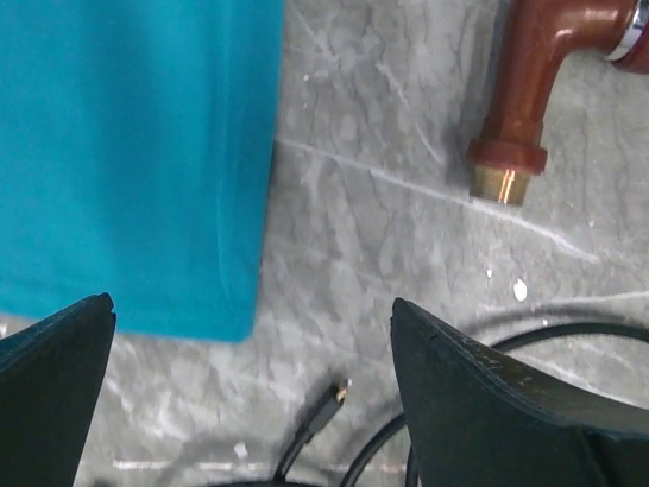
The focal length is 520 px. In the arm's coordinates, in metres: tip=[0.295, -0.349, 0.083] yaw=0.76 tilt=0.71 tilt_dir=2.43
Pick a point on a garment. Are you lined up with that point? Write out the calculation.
Garment: pixel (21, 107)
Spot straight below the gripper: (270, 263)
Offset right in the image ≈ -0.101 m
Offset up in the image ≈ 0.063 m
Image right, in the arm's axes = (cos(yaw), sin(yaw)) = (cos(0.76), sin(0.76)) = (0.725, 0.689)
Image up, in the arm's axes = (-sin(yaw), cos(yaw)) = (-0.689, 0.725)
Move = offset right × image right + offset up × image up = -0.101 × (0.725, 0.689) + 0.063 × (-0.689, 0.725) = (-0.117, -0.024) m
Target = tip + move = (0.295, -0.349) + (-0.117, -0.024) = (0.178, -0.373) m
Length of the move = √((-0.117)² + (-0.024)²) = 0.119 m
Lined up (within 0.02 m)? 0.119 ≥ 0.02, so no
